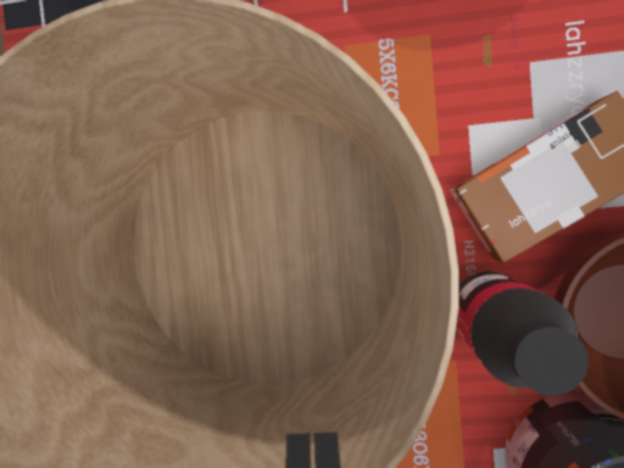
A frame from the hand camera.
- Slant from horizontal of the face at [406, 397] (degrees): 88°
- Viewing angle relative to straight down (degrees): 8°
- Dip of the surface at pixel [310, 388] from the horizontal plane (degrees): 88°
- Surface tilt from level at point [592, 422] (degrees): 89°
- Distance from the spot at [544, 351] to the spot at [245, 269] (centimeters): 19.1 cm
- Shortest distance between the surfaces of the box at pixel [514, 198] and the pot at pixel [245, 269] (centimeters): 3.4 cm
